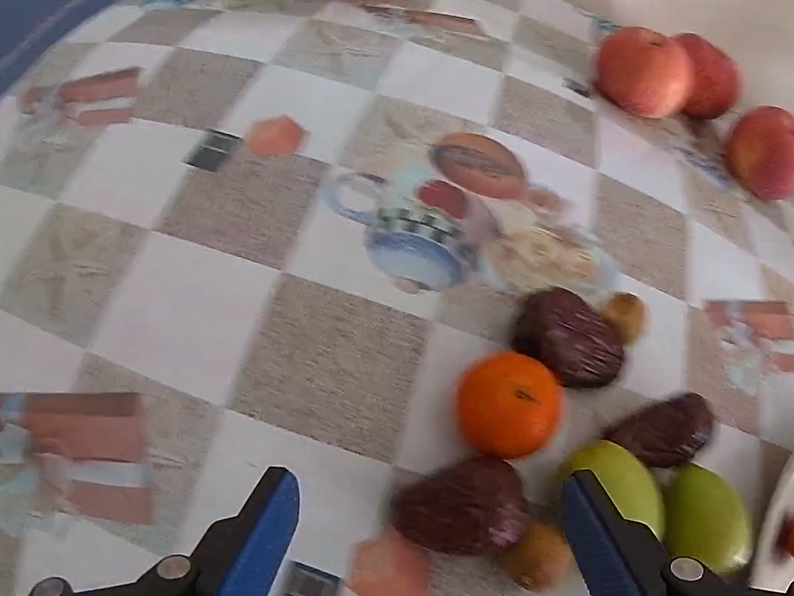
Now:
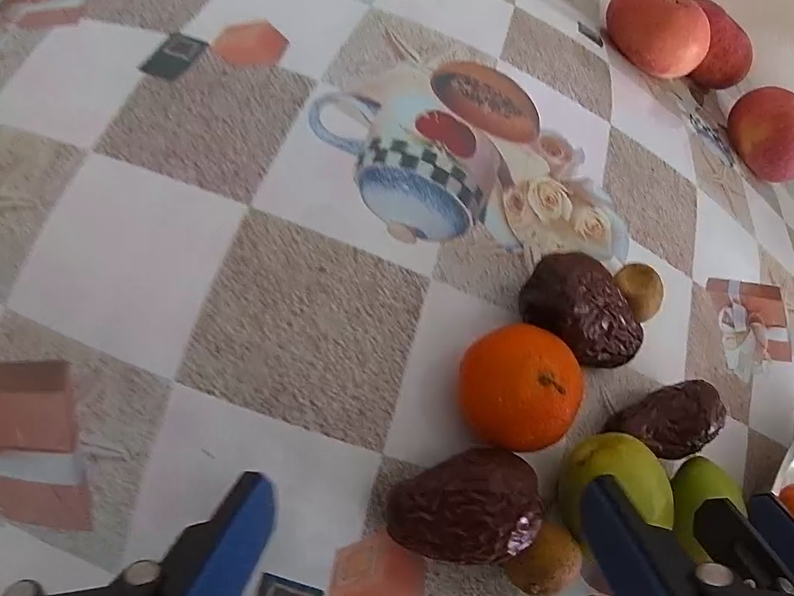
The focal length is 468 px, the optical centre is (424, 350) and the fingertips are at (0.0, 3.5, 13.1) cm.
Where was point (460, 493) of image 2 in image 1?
[450, 489]
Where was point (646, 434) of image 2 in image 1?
[633, 442]
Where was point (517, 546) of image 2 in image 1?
[503, 536]
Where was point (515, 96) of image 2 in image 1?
[504, 157]
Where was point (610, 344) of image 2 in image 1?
[589, 364]
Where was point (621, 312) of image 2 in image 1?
[599, 335]
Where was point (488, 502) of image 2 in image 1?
[473, 496]
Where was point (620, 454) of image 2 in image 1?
[599, 456]
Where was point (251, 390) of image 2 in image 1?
[285, 414]
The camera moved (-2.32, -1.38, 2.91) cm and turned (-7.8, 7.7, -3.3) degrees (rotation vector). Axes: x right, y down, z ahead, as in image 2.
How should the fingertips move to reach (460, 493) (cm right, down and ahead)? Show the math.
In image 1: (450, 489)
Lens distortion: small
Corrected for the turn = (450, 489) rotated by (7.8, -7.7, 3.3) degrees = (381, 422)
Disparity in x = 381 - 460 = -79 px
Pixels from centre = 381 - 424 = -43 px
Depth = (focal length * move right - pixels from centre * move ahead) / disparity = (468 * (-2.32) - (-43) * 2.91) / (-79) = (-1085.76 - (-125.13)) / (-79) = -960.63 / (-79) = 12.2 cm
Right of the camera ~ 1.0 cm
Down from the camera ~ 3.9 cm
From the fingertips = (right, down, depth) - fingertips = (1.0, 3.9, 12.2) - (0.0, 3.5, 13.1) = (1.0, 0.4, -0.9) cm
Between the fingers? yes
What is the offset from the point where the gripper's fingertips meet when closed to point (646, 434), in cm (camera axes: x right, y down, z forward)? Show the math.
In image 1: (633, 442)
Lens distortion: noticeable, but triangulation still works here
Corrected for the turn = (633, 442) rotated by (7.8, -7.7, 3.3) degrees = (555, 384)
Disparity in x = 555 - 646 = -91 px
Pixels from centre = 555 - 424 = 131 px
Depth = (focal length * move right - pixels from centre * move ahead) / disparity = (468 * (-2.32) - 131 * 2.91) / (-91) = (-1085.76 - 381.21) / (-91) = -1466.97 / (-91) = 16.1 cm
Right of the camera ~ 8.4 cm
Down from the camera ~ 3.2 cm
From the fingertips = (right, down, depth) - fingertips = (8.4, 3.2, 16.1) - (0.0, 3.5, 13.1) = (8.4, -0.3, 3.0) cm
Between the fingers? no
